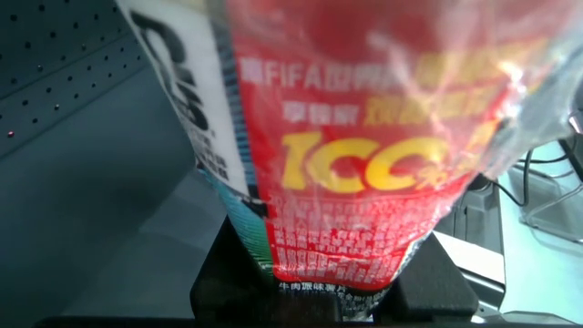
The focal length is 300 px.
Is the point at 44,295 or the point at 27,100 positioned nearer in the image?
the point at 44,295

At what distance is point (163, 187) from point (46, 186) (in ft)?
0.342

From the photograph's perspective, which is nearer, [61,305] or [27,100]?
[61,305]

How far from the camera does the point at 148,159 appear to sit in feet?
1.094

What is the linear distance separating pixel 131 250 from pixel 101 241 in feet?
0.090

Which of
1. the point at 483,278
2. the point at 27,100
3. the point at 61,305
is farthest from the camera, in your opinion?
the point at 483,278

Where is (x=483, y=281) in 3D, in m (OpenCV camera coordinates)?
(0.287, 0.169, 0.447)

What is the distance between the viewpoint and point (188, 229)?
0.975ft

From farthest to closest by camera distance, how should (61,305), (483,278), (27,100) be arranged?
(483,278), (27,100), (61,305)

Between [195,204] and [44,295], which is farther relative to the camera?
[195,204]

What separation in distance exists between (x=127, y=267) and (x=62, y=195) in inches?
3.95

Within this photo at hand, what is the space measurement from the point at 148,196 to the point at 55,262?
9.3 centimetres

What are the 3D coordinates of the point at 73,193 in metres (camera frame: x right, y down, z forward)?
(-0.213, 0.023, 0.285)

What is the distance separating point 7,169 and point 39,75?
3.74 inches

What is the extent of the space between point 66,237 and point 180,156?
13.6 cm

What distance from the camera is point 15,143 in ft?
0.958

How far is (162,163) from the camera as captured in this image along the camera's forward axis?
1.103 ft

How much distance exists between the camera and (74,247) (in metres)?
0.257

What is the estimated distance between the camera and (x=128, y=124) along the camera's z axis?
354 mm

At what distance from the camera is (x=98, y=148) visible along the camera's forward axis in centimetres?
32.2

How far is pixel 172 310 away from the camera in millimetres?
247

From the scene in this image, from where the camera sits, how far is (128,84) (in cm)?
39.0

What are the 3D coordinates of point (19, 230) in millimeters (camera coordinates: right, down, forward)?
(-236, 52, 254)
